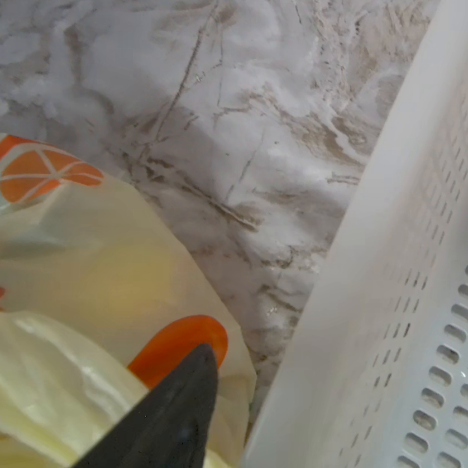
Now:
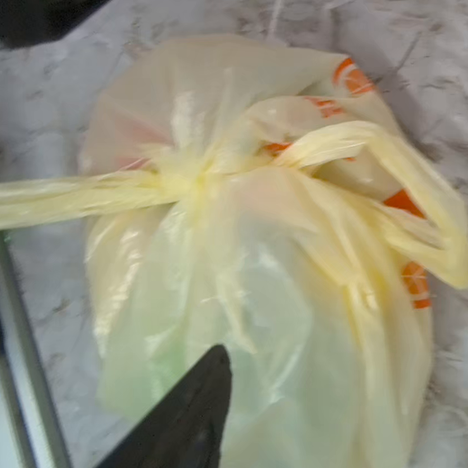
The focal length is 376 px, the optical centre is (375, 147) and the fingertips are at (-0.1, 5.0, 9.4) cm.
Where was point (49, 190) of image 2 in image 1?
out of view
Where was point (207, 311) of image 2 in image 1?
out of view
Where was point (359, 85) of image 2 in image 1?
[38, 181]
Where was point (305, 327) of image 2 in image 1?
out of view
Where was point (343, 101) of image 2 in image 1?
out of view
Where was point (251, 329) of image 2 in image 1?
out of view
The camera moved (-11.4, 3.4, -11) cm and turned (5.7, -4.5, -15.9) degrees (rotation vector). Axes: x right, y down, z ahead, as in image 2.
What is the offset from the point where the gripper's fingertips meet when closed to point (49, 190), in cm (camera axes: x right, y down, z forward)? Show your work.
Match in image 1: out of view, so can't triangulate
Depth by eye ≈ 22.7 cm
Right of the camera ≈ -19.7 cm
Down from the camera ≈ 2.4 cm
Offset = (right, down, depth) - fingertips = (-19.7, 2.4, 22.7) - (-0.1, 5.0, 9.4) = (-19.6, -2.6, 13.3) cm
If I closed now, would that point be between the fingertips? no
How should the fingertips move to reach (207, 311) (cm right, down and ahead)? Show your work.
Match in image 1: out of view, so can't triangulate
Depth by eye ≈ 18.6 cm
Right of the camera ≈ -8.3 cm
Down from the camera ≈ 7.6 cm
Offset = (right, down, depth) - fingertips = (-8.3, 7.6, 18.6) - (-0.1, 5.0, 9.4) = (-8.2, 2.6, 9.2) cm
If I closed now, would that point be between the fingertips? no
